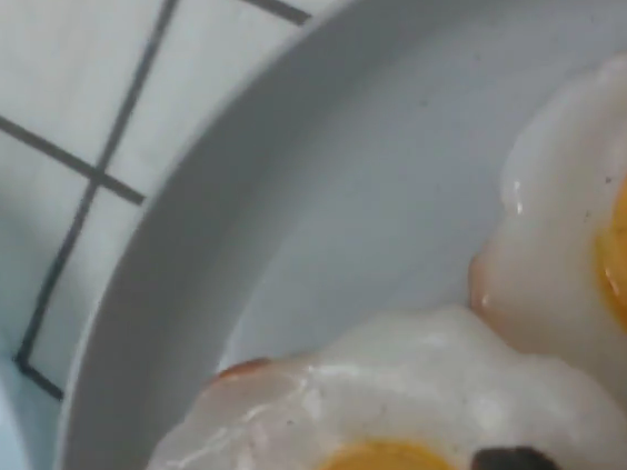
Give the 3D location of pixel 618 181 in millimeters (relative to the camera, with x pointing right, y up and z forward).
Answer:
(43, 7, 148)

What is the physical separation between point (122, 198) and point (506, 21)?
71mm

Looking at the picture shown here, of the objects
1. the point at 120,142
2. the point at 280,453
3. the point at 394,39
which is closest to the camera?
the point at 280,453

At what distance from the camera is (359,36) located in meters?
0.15

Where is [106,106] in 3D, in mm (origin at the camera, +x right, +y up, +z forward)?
(-38, 24, 184)

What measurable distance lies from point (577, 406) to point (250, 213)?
6.6cm

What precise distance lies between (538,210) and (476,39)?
0.090ft

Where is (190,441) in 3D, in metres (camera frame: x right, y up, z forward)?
(-0.017, -0.029, 0.140)

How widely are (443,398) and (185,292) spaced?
5.6cm

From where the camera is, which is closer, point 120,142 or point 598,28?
point 598,28

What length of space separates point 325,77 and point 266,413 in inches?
2.11

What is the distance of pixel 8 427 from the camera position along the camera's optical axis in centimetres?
16.9

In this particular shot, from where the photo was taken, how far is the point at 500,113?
15.7 cm

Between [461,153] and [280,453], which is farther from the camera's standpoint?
[461,153]

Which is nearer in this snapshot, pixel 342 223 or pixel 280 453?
pixel 280 453

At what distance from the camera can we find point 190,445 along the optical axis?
140mm

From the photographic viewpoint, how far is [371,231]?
0.16m

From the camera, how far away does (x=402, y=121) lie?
16.1 centimetres

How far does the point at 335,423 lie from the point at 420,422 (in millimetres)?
12

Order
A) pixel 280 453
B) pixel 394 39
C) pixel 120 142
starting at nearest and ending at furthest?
pixel 280 453 → pixel 394 39 → pixel 120 142

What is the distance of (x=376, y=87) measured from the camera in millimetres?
159

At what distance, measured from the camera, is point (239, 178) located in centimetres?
16.1

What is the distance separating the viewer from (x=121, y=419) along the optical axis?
164 millimetres
